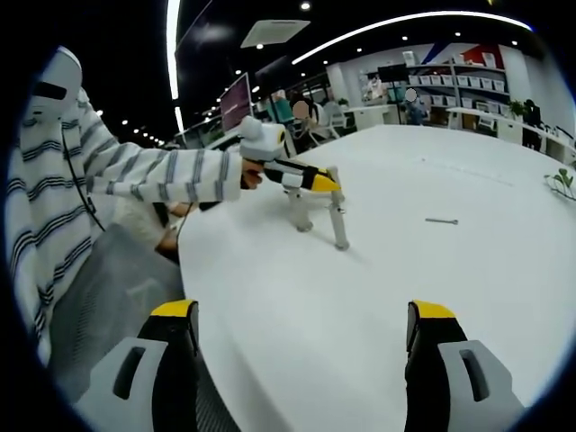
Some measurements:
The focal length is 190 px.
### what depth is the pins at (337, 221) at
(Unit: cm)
Roughly 22 cm from the viewpoint.

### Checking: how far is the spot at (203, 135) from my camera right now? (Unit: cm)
455 cm or so.

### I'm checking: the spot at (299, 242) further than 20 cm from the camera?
yes

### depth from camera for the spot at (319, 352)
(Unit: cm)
I'd say 14 cm.

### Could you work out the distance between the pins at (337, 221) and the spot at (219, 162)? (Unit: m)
About 0.23 m, straight-line.

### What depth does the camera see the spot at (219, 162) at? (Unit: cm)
Maybe 31 cm.

